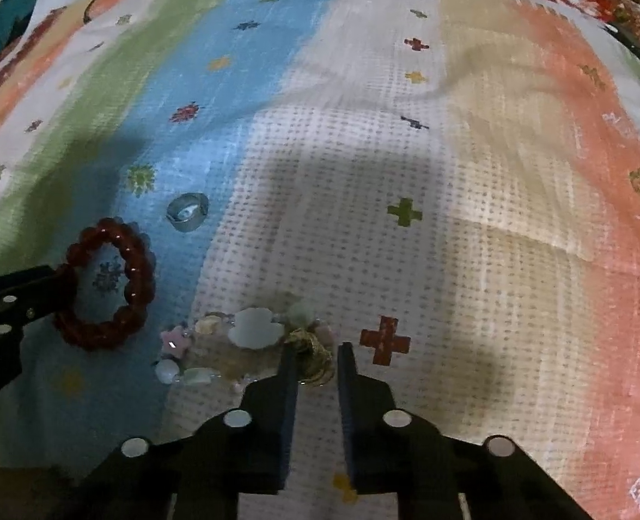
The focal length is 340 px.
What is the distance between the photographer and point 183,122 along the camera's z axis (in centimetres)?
18.5

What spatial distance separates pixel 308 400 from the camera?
120 millimetres

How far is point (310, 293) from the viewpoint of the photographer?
0.14 metres

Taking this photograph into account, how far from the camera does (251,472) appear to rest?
0.200ft

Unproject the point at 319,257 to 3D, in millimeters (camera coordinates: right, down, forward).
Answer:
(0, -1, 143)

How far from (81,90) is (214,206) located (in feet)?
0.72

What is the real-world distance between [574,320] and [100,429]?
0.23 m

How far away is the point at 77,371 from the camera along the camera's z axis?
0.422ft

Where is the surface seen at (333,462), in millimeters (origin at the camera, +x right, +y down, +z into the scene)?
(5, 76, 110)

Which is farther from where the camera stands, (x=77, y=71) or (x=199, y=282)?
(x=77, y=71)

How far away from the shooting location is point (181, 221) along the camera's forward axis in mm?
155

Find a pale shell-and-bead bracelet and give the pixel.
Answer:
[237,337]

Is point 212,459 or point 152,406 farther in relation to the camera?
point 152,406

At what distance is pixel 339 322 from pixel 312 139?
9.5cm

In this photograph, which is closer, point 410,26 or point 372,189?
point 372,189

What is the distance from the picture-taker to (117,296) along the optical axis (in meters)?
0.14

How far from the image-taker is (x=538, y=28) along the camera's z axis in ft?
0.79

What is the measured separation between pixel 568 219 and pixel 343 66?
6.61 inches
